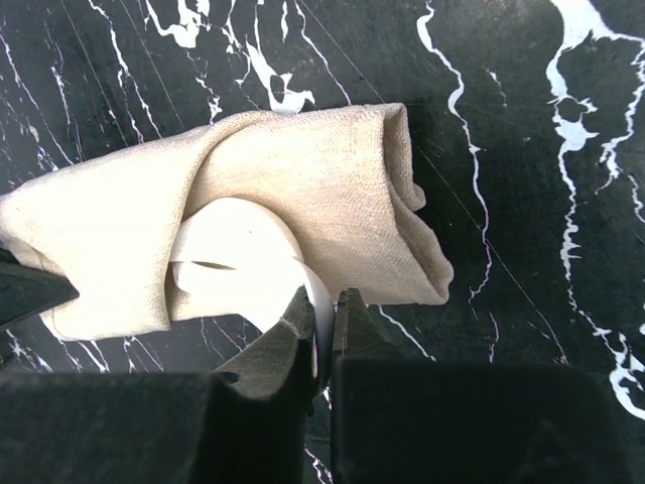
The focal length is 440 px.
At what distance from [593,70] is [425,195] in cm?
6.2

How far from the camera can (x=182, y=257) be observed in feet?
0.619

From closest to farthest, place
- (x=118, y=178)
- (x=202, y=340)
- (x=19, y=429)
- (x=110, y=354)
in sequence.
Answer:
(x=19, y=429) → (x=118, y=178) → (x=202, y=340) → (x=110, y=354)

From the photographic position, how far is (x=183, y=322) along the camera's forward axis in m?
0.260

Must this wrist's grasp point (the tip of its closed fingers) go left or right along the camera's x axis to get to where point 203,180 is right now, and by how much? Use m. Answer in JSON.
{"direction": "left", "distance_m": 0.048}

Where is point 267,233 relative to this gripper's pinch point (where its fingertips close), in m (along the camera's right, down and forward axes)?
(-0.021, -0.022, 0.003)

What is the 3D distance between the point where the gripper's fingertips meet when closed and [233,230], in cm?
4.4

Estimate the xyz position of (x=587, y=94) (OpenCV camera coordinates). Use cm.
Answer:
(7.4, -4.1, 11.7)

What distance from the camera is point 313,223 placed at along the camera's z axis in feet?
0.494

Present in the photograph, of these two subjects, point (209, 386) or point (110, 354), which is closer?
point (209, 386)

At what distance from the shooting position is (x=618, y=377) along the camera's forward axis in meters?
0.145

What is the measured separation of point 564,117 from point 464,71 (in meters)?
0.032

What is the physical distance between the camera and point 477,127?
0.442 ft

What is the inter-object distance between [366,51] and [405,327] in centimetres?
10.7

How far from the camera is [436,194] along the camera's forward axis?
5.93 inches

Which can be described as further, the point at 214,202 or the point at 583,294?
the point at 214,202

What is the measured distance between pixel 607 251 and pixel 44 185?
9.94 inches

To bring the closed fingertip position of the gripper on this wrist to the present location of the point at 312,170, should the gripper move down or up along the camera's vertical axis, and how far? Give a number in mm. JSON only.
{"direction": "up", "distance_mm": 42}

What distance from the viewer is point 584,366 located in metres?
0.150

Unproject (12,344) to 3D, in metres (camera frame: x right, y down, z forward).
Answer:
(-0.275, 0.091, 0.404)

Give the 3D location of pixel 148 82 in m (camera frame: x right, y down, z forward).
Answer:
(-0.075, -0.069, 0.194)

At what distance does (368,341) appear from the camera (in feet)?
0.307

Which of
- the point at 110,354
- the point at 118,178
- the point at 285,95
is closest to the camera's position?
the point at 285,95

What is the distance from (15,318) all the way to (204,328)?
110 millimetres

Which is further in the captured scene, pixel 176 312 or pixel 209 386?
pixel 176 312

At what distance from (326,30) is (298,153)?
43 millimetres

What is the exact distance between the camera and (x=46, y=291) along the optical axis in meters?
0.256
